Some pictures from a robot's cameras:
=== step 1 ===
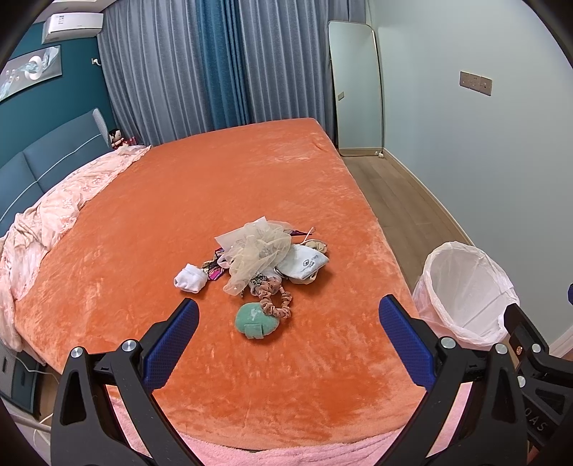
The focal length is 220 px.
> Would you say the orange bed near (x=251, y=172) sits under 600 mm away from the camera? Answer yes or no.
no
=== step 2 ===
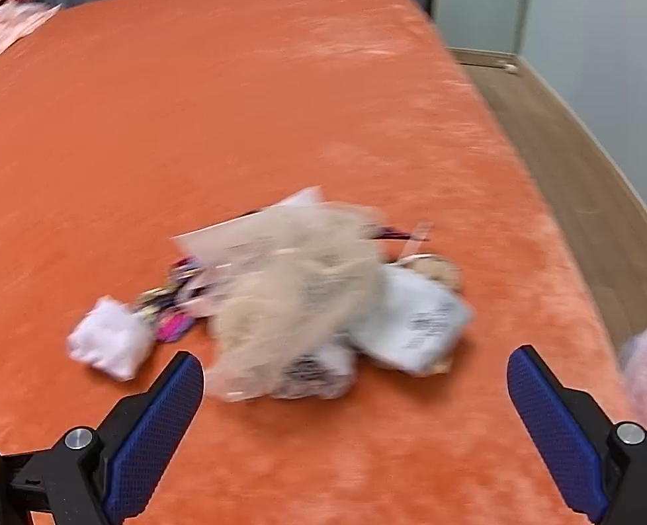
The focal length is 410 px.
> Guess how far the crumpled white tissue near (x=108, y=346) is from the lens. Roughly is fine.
about 274 mm
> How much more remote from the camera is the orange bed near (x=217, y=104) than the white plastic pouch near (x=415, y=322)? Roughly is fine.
about 282 mm
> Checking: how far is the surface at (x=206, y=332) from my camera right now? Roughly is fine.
about 322 mm
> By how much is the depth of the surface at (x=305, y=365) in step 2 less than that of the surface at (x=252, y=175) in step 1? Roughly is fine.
548 mm
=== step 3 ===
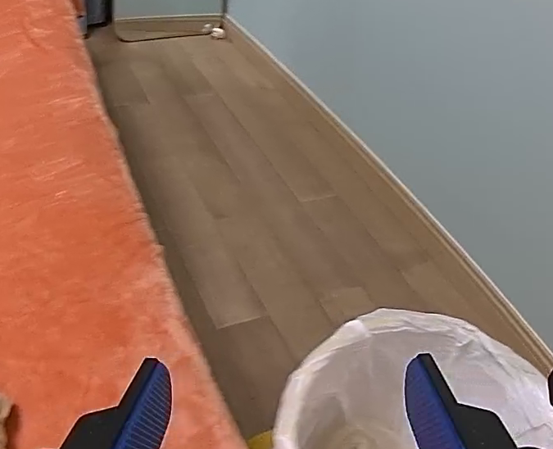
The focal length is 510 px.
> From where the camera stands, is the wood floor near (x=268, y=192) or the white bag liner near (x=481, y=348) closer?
the white bag liner
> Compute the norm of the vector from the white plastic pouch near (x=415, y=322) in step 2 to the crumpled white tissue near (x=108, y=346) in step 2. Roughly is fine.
about 230 mm
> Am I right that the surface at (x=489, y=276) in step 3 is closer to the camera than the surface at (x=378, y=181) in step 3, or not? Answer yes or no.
yes
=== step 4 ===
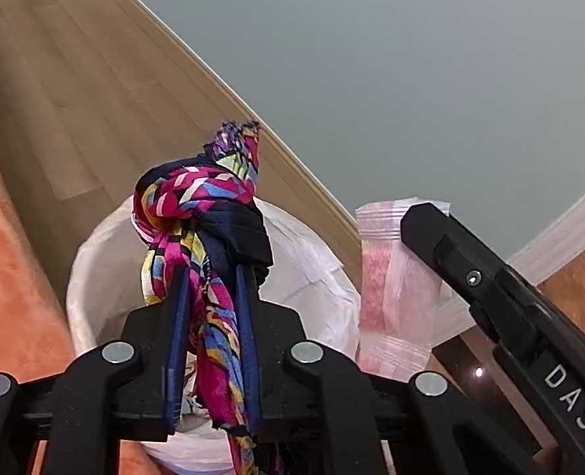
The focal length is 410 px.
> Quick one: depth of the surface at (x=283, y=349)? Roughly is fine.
about 85 mm
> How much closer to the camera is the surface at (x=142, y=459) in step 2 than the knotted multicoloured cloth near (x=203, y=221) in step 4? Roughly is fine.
40 mm
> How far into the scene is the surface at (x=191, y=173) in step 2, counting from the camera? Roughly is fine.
about 457 mm
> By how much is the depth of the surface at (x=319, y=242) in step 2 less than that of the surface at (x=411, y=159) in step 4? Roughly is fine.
660 mm
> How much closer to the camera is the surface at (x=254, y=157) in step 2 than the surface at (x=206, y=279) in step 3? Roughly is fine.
606 mm
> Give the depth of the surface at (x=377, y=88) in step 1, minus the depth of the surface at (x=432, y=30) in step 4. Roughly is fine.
974 mm
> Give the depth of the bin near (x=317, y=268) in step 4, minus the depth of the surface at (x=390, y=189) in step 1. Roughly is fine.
-1133 mm
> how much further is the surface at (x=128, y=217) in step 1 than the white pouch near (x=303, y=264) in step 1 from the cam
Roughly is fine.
about 303 mm
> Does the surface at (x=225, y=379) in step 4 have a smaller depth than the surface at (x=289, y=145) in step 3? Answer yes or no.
yes
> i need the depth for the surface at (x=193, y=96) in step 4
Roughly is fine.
about 1203 mm
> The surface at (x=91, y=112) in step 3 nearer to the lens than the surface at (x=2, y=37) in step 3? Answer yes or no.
yes
